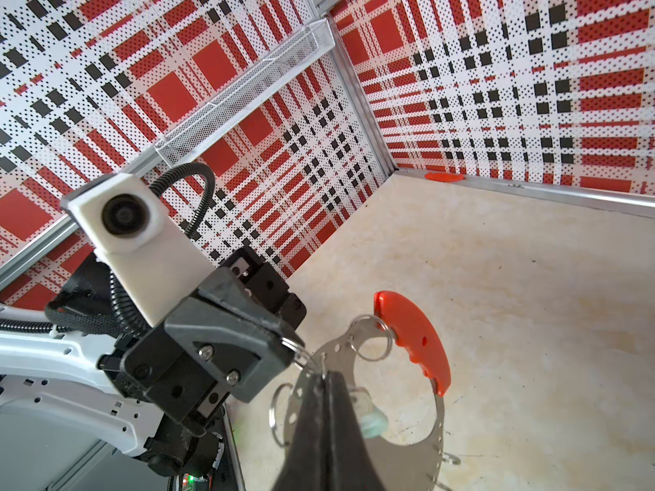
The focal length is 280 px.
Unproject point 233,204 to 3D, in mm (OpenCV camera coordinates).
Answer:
(-245, -101, 713)

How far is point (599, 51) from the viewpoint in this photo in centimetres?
37.9

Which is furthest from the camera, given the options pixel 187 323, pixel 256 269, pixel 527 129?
pixel 527 129

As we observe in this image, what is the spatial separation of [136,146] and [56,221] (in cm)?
21.0

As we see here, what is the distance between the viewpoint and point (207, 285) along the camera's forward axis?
164 mm

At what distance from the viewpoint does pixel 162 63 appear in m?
0.562

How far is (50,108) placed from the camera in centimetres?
50.2

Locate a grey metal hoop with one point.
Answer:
[435, 429]

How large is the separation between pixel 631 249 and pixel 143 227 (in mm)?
583

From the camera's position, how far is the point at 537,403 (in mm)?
337

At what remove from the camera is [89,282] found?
0.678ft

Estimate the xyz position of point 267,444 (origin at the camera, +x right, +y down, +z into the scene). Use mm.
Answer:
(-104, 322, 481)

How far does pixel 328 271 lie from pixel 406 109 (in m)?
0.441

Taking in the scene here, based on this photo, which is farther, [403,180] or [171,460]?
[403,180]

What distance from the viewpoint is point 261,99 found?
612 millimetres

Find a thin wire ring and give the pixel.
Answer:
[325,377]

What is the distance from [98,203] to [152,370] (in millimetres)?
86

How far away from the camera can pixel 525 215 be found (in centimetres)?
51.6

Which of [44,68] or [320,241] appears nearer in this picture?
[44,68]

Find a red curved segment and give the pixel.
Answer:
(412, 336)

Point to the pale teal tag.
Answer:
[374, 420]
